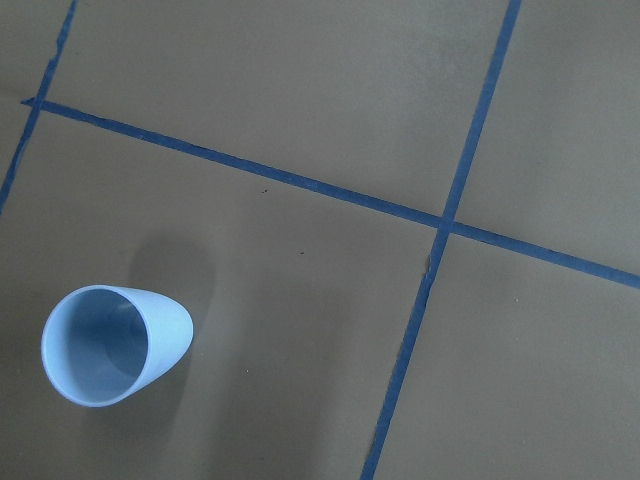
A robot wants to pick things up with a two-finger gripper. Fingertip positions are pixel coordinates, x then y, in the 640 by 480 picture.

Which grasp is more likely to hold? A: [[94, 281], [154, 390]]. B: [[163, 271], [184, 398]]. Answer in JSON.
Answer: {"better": "A", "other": "slips"}

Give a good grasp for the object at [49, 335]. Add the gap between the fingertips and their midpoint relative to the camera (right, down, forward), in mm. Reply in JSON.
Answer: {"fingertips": [[110, 277], [130, 403]], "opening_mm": 90, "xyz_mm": [-142, 72, 328]}

